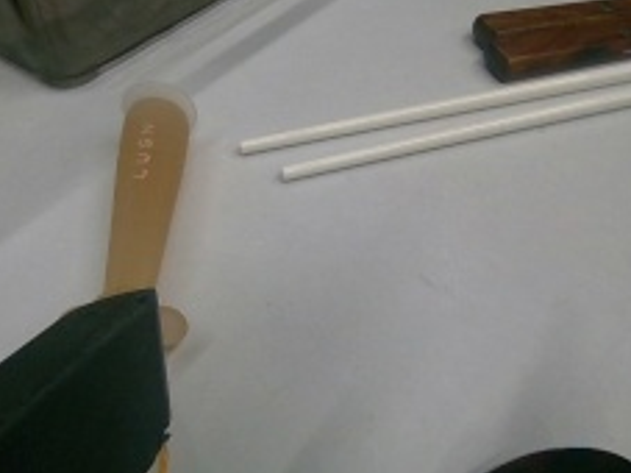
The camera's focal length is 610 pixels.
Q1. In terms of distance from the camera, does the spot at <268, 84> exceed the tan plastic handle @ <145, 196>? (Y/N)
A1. Y.

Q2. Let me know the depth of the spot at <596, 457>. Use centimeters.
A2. 11.2 centimeters.

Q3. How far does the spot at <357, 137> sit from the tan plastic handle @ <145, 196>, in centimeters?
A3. 7.3 centimeters.

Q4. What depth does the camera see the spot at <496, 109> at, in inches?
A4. 8.4 inches.

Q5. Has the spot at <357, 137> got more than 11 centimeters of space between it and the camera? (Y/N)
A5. Y.

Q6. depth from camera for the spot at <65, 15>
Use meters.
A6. 0.195 meters.

